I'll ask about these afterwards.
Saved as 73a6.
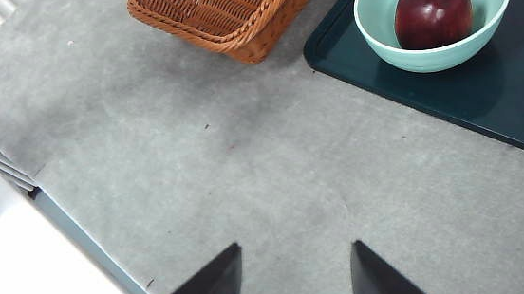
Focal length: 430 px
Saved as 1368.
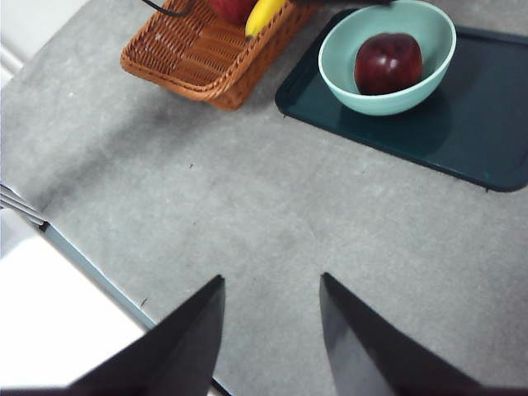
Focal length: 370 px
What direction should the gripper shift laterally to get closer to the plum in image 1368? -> right
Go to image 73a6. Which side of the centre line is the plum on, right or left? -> right
